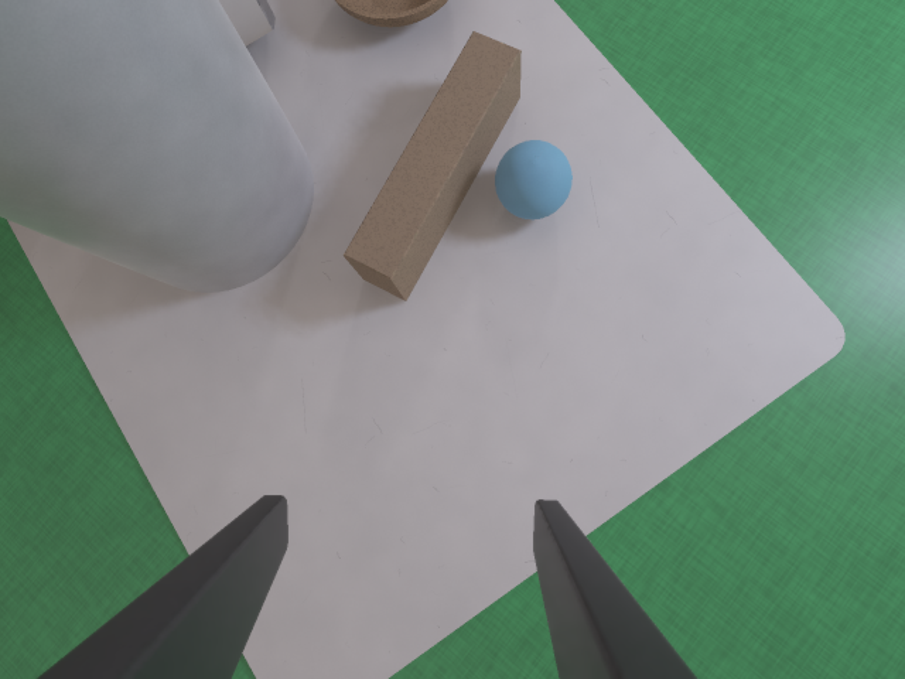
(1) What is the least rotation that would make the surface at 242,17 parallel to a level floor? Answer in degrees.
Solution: 90°
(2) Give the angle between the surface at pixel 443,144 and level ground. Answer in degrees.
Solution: 0°
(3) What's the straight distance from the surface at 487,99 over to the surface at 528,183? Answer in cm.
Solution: 5cm
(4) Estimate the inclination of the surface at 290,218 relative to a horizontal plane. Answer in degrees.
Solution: 87°
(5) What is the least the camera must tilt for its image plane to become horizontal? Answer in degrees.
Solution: 12°
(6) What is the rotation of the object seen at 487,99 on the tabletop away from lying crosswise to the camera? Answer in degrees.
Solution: 62°
